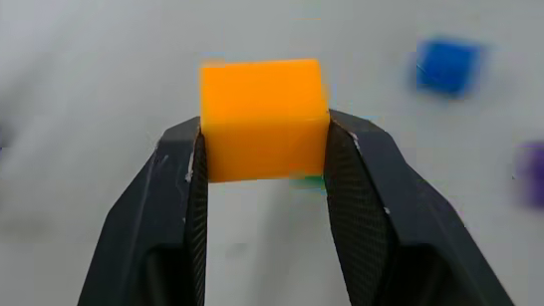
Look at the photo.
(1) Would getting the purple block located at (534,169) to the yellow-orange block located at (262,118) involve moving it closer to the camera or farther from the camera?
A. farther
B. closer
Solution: B
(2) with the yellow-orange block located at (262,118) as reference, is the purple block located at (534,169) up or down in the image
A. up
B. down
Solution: B
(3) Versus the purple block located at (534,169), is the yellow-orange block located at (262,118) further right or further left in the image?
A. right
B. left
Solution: B
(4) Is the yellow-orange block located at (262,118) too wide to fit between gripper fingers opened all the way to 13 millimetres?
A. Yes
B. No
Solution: A
